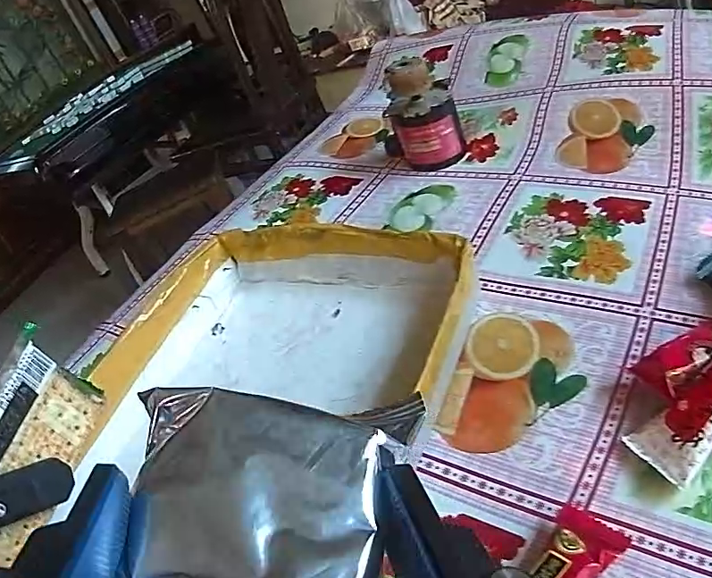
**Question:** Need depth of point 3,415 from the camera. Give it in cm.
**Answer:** The estimated depth of point 3,415 from the camera is 16.9 cm.

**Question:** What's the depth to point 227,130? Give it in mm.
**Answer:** Point 227,130 lies at roughly 1680 mm from the camera.

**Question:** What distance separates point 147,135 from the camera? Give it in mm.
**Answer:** The estimated depth of point 147,135 from the camera is 1629 mm.

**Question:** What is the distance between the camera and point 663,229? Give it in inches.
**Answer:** Point 663,229 appears at a camera distance of 11.8 in.

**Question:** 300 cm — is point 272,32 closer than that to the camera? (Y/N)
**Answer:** Y

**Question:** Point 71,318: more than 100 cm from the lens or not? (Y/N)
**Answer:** Y

